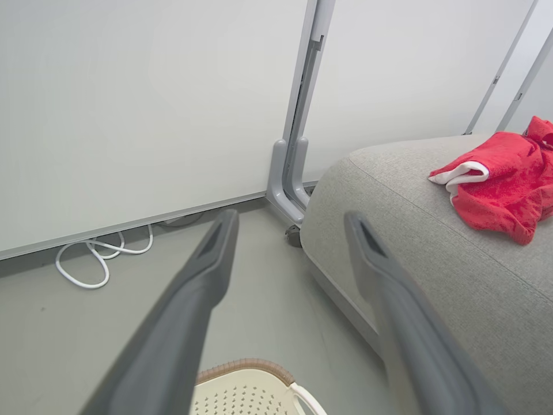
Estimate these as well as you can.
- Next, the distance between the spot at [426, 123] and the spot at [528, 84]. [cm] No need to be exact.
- 47 centimeters
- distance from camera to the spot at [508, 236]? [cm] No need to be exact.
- 32 centimeters
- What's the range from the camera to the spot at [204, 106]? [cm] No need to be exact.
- 60 centimeters
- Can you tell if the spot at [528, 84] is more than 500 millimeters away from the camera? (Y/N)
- Y
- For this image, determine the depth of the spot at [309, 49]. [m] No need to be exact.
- 0.65 meters
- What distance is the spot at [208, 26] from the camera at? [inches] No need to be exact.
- 20 inches
